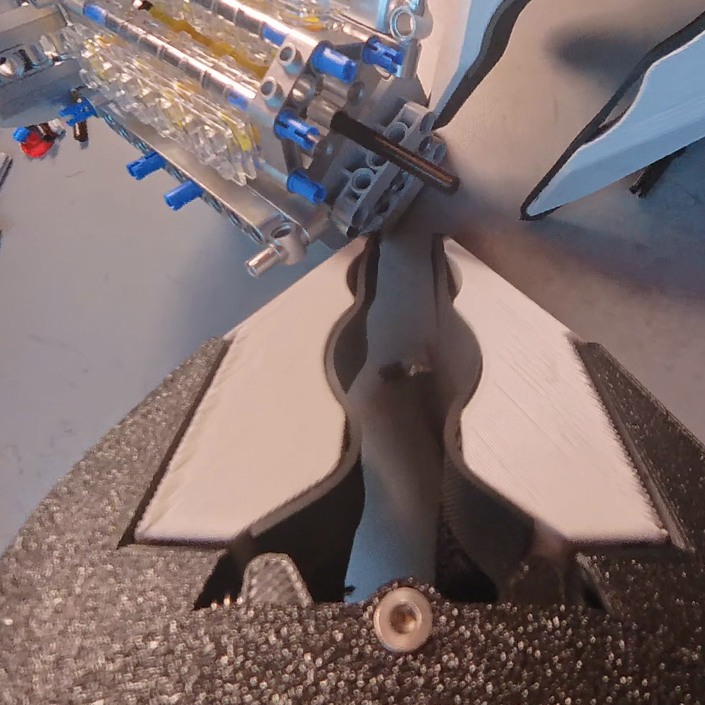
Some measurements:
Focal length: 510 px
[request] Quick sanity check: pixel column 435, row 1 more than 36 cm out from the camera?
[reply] no
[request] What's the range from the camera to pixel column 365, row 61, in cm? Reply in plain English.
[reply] 11.3 cm from the camera.
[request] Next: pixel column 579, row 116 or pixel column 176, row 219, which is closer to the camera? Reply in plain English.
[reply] pixel column 579, row 116
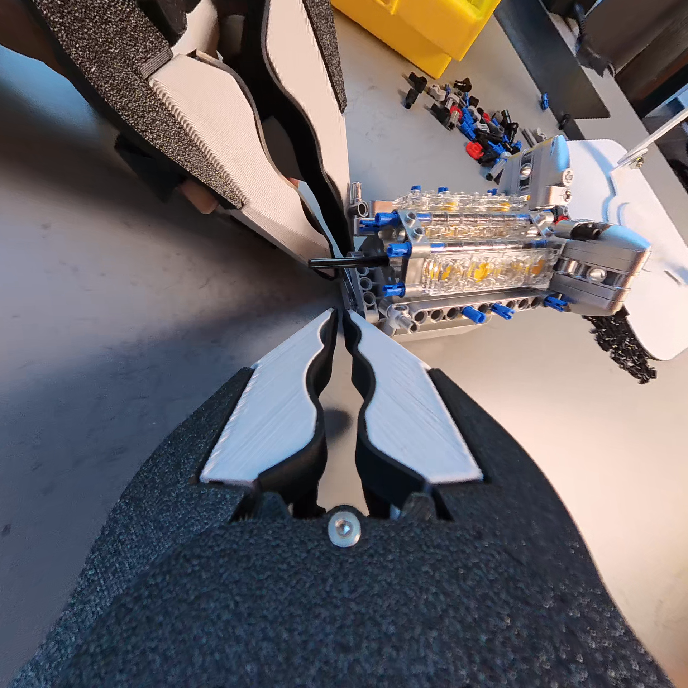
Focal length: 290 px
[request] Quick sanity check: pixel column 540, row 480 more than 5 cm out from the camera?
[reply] yes
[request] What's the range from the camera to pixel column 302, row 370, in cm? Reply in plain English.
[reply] 9.5 cm from the camera.
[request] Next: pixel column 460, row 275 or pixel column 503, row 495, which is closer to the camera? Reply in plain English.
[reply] pixel column 503, row 495
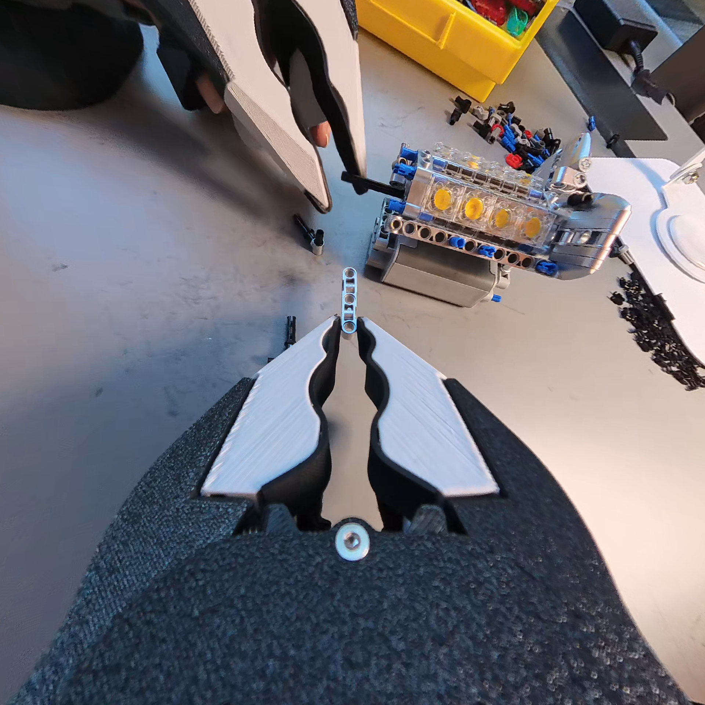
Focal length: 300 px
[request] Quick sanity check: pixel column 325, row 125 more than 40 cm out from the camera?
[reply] no
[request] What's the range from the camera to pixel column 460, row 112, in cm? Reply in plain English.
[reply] 26.6 cm from the camera.
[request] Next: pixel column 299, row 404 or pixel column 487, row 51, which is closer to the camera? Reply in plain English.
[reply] pixel column 299, row 404
